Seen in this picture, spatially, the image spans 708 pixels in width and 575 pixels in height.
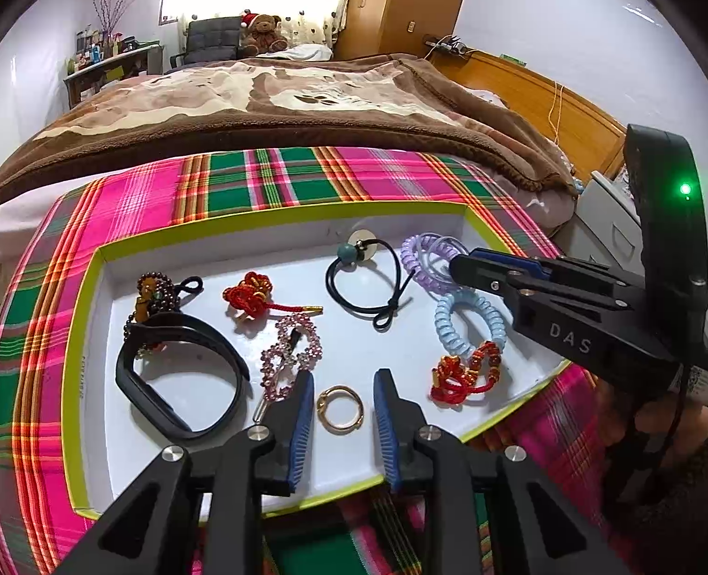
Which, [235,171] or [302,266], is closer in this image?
[302,266]

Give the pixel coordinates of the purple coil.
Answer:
(417, 259)

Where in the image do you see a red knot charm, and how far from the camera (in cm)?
(249, 296), 14.0 cm

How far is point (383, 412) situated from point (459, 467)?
3.9cm

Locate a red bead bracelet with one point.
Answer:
(468, 373)

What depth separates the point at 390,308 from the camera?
16.8cm

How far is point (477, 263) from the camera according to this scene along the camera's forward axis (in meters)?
0.159

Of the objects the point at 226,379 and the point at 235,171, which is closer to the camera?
the point at 226,379

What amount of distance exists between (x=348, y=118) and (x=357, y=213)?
1.118 ft

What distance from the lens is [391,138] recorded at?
1.457ft

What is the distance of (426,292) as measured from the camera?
19.0cm

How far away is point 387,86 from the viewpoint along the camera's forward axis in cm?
108.2

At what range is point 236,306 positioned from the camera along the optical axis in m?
0.137

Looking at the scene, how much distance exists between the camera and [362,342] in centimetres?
15.5

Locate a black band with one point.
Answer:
[179,384]

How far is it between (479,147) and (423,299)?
49.8 cm

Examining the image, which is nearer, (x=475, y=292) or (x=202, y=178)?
(x=475, y=292)

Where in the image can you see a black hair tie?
(365, 287)

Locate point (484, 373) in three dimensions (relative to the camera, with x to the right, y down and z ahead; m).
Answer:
(0.079, 0.050, 0.154)

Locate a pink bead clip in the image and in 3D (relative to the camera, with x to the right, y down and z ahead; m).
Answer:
(291, 352), at (-0.031, 0.032, 0.138)

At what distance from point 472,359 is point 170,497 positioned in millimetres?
152

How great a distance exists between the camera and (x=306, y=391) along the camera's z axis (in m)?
0.105

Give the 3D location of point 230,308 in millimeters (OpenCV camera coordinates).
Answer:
(-69, 12, 150)
